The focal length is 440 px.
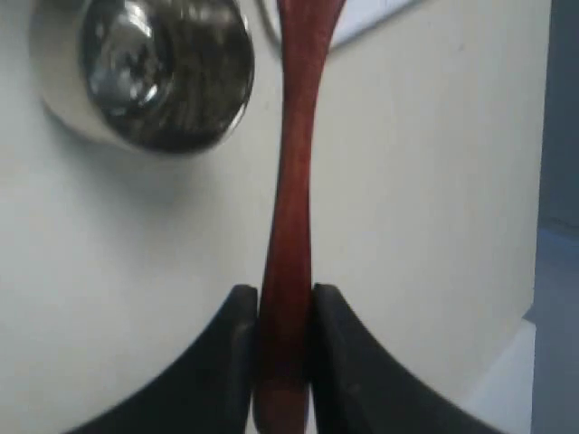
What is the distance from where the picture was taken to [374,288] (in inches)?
16.15

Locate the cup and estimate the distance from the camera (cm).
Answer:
[155, 73], 18.8 cm

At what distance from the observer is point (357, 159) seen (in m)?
0.35

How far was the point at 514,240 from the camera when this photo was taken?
1.918 ft

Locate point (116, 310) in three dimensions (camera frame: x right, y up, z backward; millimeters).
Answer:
(-97, -63, -252)

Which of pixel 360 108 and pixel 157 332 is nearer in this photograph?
pixel 157 332

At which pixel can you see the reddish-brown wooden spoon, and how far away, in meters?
(294, 181), 0.105 meters

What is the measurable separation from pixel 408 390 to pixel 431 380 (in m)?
0.51

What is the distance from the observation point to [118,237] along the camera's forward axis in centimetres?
24.3

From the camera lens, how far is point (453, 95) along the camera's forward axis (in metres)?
0.42

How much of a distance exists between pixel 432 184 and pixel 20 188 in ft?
1.13

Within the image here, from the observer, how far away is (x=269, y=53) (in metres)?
0.28

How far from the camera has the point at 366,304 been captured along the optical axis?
0.41m

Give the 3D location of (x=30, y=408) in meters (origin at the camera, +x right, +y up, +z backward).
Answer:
(-0.134, -0.109, -0.234)

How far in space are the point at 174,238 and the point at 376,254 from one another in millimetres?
201

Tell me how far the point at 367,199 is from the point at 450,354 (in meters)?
0.28

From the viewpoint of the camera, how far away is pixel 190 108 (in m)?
0.18

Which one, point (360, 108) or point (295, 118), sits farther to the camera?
point (360, 108)

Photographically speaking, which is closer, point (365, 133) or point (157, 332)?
point (157, 332)
